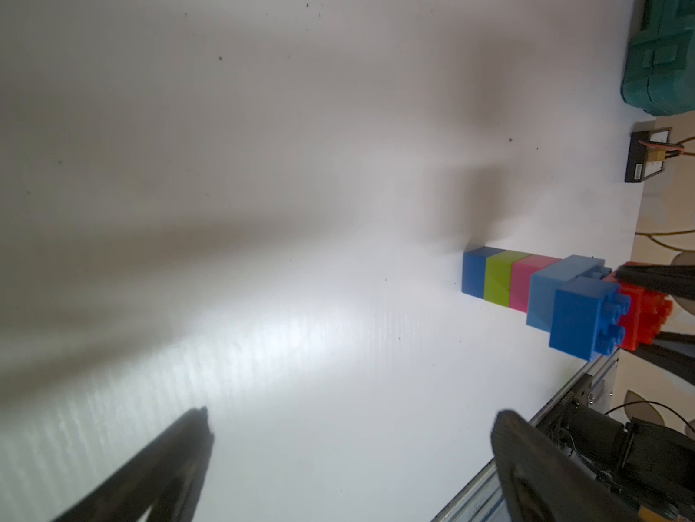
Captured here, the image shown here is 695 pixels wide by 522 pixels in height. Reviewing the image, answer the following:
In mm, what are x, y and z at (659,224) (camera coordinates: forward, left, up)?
(532, -582, 64)

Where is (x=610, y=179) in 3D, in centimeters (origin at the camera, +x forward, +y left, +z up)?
(39.0, -35.8, 10.4)

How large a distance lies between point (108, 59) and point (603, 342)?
0.763ft

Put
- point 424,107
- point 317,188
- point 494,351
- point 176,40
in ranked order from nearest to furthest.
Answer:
1. point 176,40
2. point 317,188
3. point 424,107
4. point 494,351

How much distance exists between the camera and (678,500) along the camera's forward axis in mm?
304

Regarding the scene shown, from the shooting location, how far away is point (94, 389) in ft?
0.358

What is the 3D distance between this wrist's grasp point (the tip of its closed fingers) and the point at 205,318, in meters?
0.075

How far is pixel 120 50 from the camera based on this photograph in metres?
0.097

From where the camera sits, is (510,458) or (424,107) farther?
(424,107)

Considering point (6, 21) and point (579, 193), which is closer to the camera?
point (6, 21)

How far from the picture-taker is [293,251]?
0.473 feet

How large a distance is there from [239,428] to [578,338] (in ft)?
0.578

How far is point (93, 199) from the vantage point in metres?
0.099

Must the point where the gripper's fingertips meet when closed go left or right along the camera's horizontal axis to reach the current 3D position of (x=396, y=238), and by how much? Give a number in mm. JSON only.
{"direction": "right", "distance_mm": 29}

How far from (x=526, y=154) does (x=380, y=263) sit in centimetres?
18.1

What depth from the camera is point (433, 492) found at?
26.4 centimetres

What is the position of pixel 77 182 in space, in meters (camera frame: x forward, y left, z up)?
(0.096, 0.088, 0.024)

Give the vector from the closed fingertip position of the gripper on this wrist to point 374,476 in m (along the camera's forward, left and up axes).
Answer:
(0.116, -0.018, -0.096)

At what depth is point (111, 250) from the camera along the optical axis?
0.105 m

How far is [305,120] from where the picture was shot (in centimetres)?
13.6

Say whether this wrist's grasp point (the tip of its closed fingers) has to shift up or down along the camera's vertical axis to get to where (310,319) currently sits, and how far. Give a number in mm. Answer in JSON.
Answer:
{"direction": "up", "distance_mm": 21}

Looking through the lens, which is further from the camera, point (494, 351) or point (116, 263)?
point (494, 351)

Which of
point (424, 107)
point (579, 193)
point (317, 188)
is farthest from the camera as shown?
point (579, 193)

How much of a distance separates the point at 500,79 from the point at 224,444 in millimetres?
282

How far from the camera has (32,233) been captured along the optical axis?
0.093 metres

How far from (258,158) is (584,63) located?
0.352m

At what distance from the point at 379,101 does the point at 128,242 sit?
0.132 meters
